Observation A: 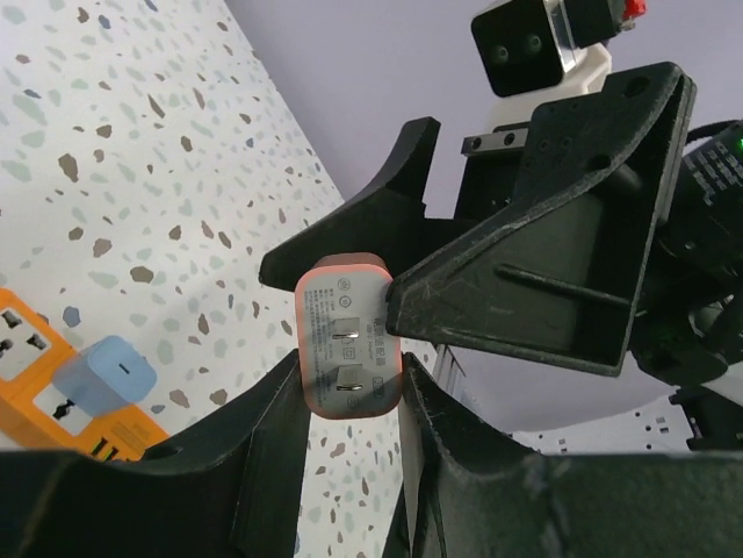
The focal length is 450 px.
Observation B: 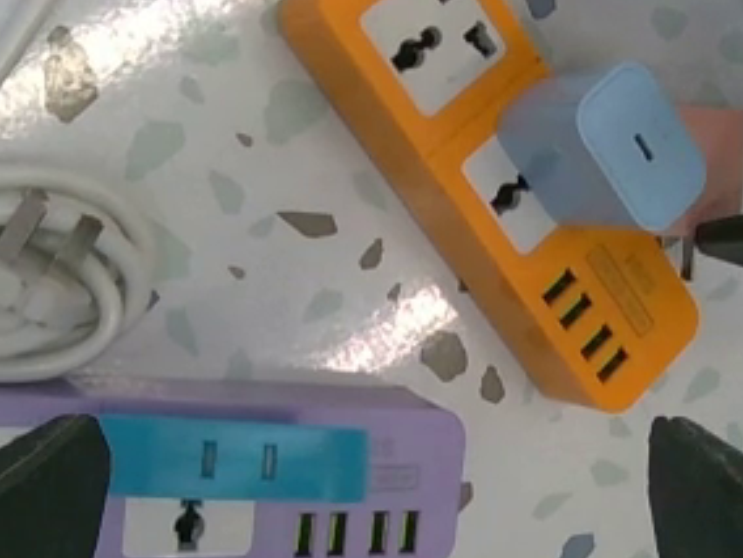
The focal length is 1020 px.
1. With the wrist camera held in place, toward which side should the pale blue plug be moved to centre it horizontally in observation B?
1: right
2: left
2
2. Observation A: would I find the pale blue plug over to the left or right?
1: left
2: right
1
